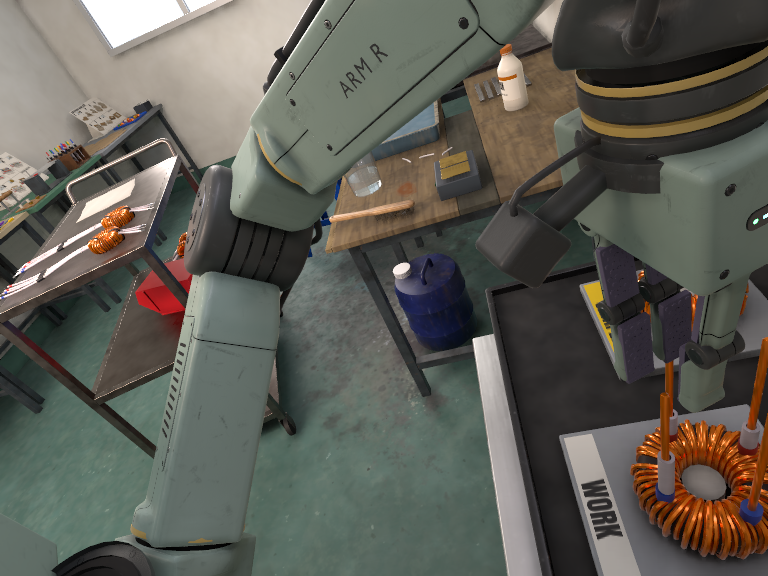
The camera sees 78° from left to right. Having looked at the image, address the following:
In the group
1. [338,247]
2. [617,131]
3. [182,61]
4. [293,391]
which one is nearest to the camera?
[617,131]

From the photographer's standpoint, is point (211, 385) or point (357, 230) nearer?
point (211, 385)

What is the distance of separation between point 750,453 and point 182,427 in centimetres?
42.1

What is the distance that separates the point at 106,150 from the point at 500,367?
3.885m

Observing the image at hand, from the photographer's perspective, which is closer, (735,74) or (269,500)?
(735,74)

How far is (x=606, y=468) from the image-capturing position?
42.4 centimetres

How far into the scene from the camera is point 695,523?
337 mm

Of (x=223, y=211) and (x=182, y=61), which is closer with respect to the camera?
(x=223, y=211)

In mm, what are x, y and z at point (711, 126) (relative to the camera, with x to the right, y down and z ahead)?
(106, -52, 153)

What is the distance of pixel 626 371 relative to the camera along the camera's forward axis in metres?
0.277

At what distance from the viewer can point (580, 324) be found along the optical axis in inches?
22.44

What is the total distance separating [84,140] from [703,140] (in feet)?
16.661

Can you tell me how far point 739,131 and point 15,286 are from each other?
1.792 meters

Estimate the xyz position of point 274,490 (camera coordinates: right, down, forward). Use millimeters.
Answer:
(-399, 737, 1723)

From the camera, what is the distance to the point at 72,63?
4.194 metres

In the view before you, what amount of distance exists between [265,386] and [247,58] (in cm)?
441.0

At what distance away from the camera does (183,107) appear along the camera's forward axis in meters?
4.405

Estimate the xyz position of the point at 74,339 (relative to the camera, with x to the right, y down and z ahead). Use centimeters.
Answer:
(-211.3, 35.2, 323.0)

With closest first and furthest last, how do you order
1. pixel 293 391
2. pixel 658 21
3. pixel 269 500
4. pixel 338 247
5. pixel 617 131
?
pixel 658 21 < pixel 617 131 < pixel 338 247 < pixel 269 500 < pixel 293 391

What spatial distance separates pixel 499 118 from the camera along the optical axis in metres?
1.613

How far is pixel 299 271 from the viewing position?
40.2 centimetres

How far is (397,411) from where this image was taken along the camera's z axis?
179.2cm

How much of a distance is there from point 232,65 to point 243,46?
0.652ft
